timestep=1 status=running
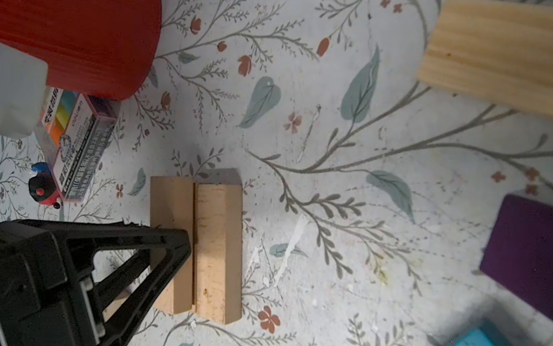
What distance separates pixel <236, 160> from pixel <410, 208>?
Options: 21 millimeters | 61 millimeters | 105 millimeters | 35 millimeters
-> 105 millimeters
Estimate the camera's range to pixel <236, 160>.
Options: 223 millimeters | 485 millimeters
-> 223 millimeters
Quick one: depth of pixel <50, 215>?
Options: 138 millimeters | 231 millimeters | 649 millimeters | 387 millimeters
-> 387 millimeters
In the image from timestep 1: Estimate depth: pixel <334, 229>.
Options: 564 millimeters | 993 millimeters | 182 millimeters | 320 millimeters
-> 182 millimeters
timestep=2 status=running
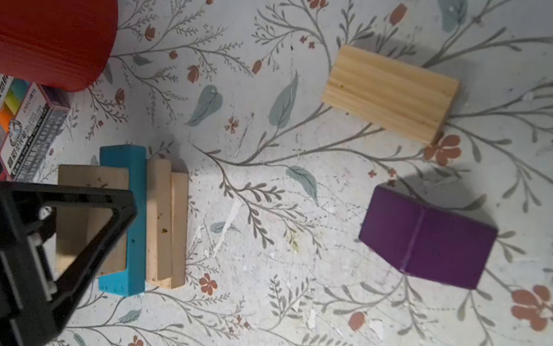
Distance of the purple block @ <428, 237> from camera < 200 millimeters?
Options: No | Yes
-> Yes
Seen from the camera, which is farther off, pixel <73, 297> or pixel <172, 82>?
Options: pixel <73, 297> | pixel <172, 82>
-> pixel <172, 82>
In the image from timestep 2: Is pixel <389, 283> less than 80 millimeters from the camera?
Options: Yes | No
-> No
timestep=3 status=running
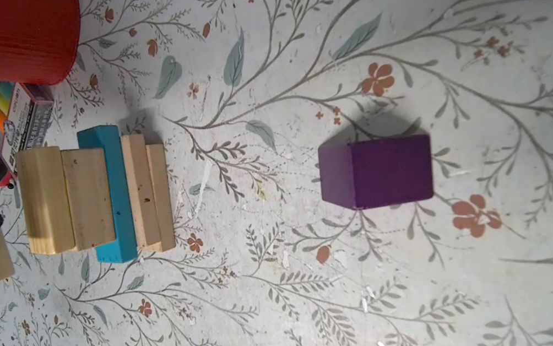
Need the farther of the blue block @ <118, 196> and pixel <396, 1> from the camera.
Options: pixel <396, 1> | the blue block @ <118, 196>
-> the blue block @ <118, 196>
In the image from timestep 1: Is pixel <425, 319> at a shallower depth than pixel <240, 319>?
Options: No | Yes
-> Yes
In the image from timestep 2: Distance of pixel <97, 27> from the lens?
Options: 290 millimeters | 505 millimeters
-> 290 millimeters
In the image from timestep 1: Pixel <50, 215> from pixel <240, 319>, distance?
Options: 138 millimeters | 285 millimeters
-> 285 millimeters
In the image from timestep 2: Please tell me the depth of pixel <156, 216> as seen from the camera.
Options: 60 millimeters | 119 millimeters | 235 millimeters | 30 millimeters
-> 235 millimeters
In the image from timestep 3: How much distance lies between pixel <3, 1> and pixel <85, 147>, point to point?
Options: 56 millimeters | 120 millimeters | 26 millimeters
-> 120 millimeters
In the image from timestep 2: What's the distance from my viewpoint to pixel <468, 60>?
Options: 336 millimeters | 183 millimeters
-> 183 millimeters
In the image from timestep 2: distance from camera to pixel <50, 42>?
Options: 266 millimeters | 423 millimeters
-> 266 millimeters
